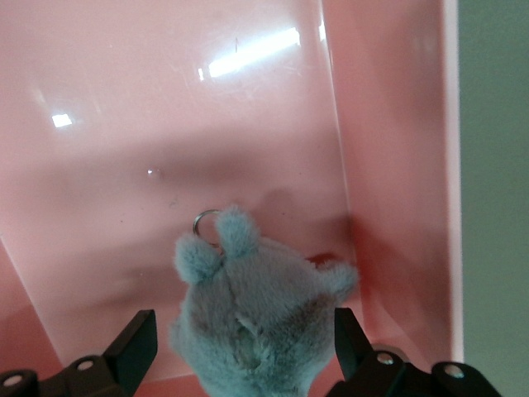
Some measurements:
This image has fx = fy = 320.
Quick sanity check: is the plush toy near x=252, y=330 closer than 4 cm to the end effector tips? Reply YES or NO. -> YES
